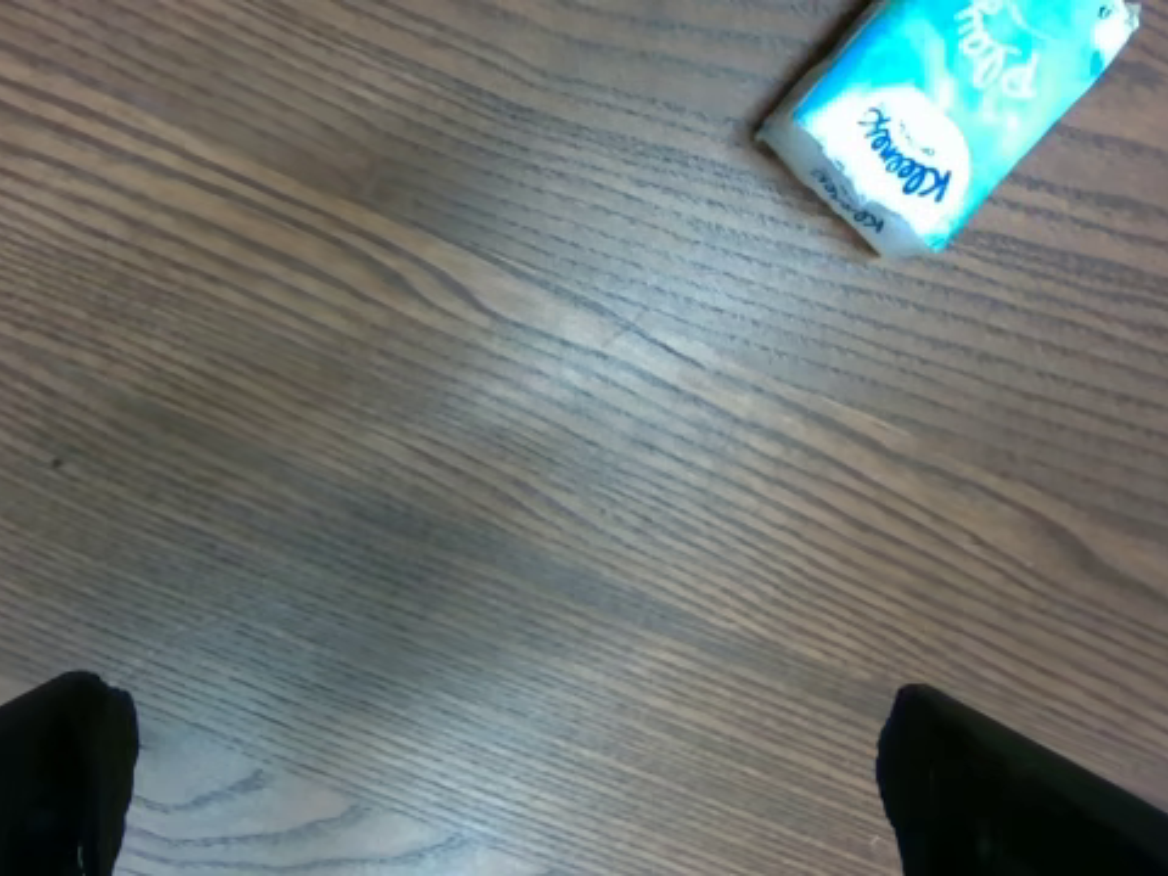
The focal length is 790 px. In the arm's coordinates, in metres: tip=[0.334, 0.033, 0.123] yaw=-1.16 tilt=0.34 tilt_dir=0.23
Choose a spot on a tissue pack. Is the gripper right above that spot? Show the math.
Tissue pack: at (930, 100)
Going straight down, the gripper lands at: (467, 504)
Offset right in the image ≈ 0.110 m
Offset up in the image ≈ 0.104 m
Image right, in the arm's axes = (cos(yaw), sin(yaw)) = (cos(-1.16), sin(-1.16)) = (0.399, -0.917)
Image up, in the arm's axes = (-sin(yaw), cos(yaw)) = (0.917, 0.399)
Move = offset right × image right + offset up × image up = 0.110 × (0.399, -0.917) + 0.104 × (0.917, 0.399) = (0.139, -0.059) m
Goal = tip + move = (0.334, 0.033) + (0.139, -0.059) = (0.473, -0.026) m
Length of the move = √(0.139² + (-0.059)²) = 0.151 m
Lined up (within 0.02 m)? 0.151 ≥ 0.02, so no
